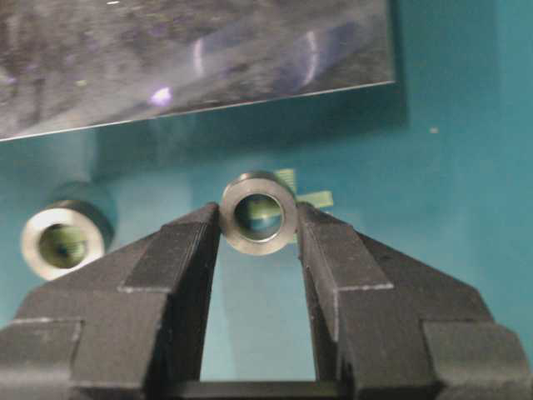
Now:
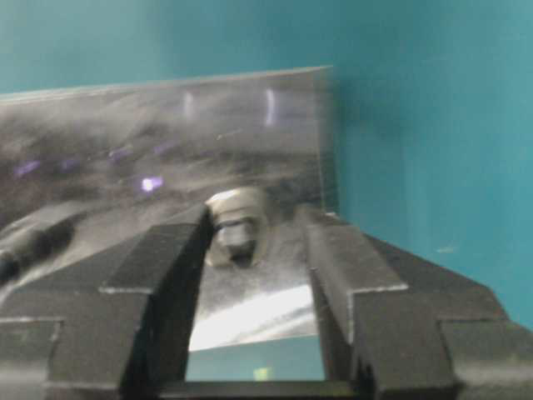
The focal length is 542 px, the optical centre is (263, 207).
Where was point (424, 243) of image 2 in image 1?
out of view
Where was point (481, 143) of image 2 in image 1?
out of view
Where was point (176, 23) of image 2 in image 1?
out of view
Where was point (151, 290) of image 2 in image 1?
on the gripper
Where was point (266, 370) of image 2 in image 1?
[291, 173]
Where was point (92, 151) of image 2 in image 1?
out of view
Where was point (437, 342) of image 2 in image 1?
on the gripper
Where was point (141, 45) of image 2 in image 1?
out of view
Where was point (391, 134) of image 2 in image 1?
out of view
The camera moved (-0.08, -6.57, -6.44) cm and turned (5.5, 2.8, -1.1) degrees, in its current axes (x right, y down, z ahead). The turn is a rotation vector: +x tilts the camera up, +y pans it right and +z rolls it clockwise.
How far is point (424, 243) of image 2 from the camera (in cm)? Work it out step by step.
Same point in image 1: out of view, so can't triangulate
Estimated depth ≈ 23.2 cm
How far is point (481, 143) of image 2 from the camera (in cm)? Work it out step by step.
Same point in image 1: out of view, so can't triangulate
Estimated depth ≈ 22.5 cm
